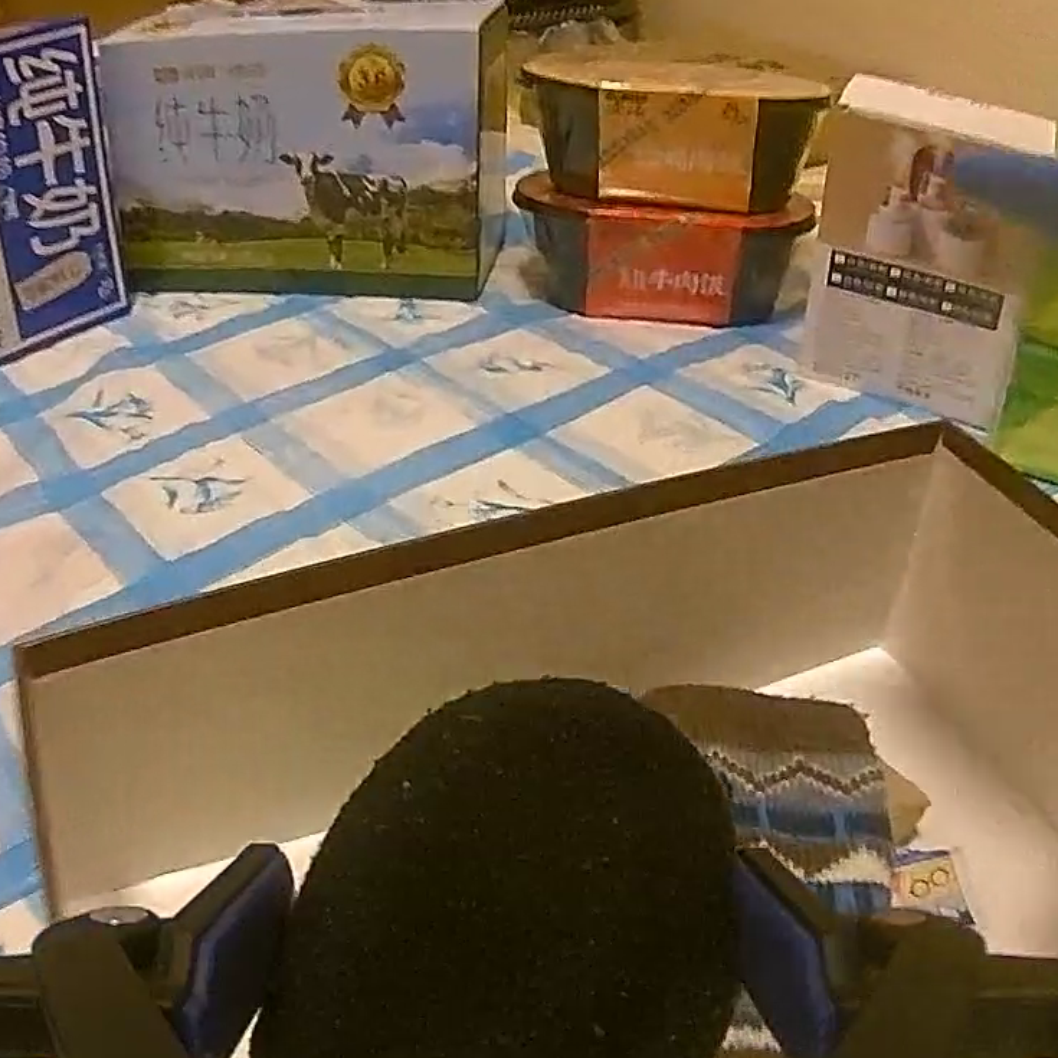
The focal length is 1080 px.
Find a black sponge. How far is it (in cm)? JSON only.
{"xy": [504, 920], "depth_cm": 13.3}
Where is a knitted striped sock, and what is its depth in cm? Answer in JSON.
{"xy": [792, 788], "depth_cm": 34.2}
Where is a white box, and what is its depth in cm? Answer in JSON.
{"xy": [929, 258], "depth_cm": 57.8}
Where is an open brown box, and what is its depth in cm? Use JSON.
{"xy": [481, 573], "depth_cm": 33.3}
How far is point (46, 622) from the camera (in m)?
0.47
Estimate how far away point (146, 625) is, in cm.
29.4
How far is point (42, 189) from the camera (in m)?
0.64
